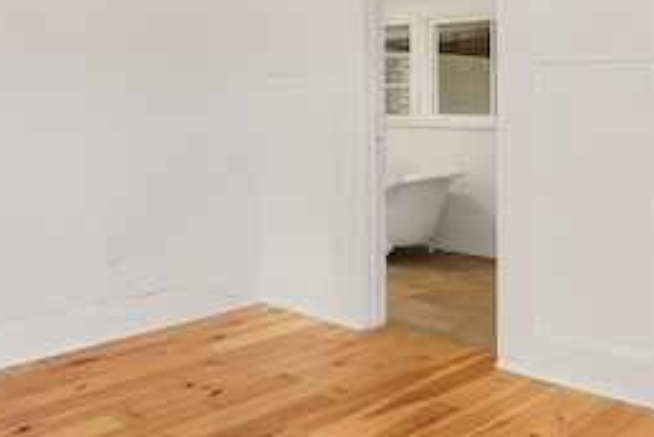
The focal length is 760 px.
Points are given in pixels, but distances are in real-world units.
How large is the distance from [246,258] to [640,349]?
7.64 ft

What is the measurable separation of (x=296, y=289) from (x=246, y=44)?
56.4 inches

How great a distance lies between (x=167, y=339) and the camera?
4.03 m

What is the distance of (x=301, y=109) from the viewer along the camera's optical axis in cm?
428

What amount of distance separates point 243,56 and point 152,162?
0.82 metres

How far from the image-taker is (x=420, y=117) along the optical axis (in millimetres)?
6388

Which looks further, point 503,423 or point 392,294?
point 392,294

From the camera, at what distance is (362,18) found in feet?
12.6

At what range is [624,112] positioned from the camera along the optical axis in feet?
9.44

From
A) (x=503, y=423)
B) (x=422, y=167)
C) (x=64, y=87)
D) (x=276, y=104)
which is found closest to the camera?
(x=503, y=423)

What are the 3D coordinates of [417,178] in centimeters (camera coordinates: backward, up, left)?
(-558, 31, -68)

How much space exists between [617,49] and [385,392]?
5.48 ft

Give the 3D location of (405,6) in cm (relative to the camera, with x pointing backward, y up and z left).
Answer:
(-640, 185, -69)

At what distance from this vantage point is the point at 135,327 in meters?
4.11

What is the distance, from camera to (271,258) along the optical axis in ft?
15.0

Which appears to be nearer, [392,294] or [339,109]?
[339,109]

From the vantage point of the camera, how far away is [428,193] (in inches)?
226

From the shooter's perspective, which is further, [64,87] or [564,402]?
[64,87]

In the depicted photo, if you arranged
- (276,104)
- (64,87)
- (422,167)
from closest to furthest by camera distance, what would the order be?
(64,87), (276,104), (422,167)

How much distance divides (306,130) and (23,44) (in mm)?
1476

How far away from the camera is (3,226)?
11.9 ft

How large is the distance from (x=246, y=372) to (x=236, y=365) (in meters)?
0.11

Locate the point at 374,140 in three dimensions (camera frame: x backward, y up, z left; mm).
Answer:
(-3965, 420, -260)
